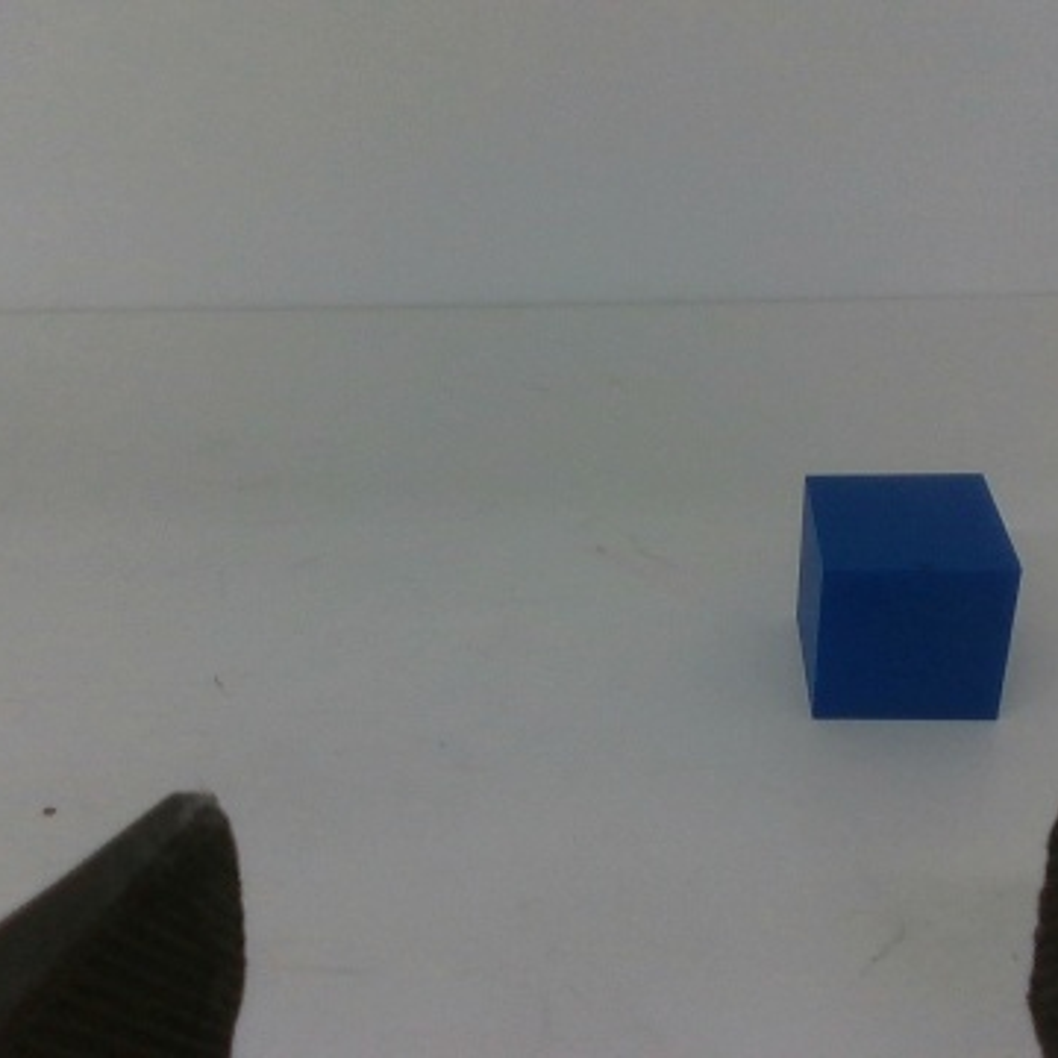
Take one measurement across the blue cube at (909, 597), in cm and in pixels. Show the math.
Real size ~ 7.0 cm
Opposite edges: (909, 474), (909, 718)
Size in the image = 718 - 474 = 244 px
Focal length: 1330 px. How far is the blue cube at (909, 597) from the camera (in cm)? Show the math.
Depth = focal length * real size / size in the image = 1330 * 7.0 / 244 = 38.2 cm
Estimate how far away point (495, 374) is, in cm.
57.4
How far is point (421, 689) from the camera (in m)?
0.39
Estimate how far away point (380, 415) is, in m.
0.54
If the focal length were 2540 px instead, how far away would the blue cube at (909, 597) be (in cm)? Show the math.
Depth = focal length * real size / size in the image = 2540 * 7.0 / 244 = 72.9 cm
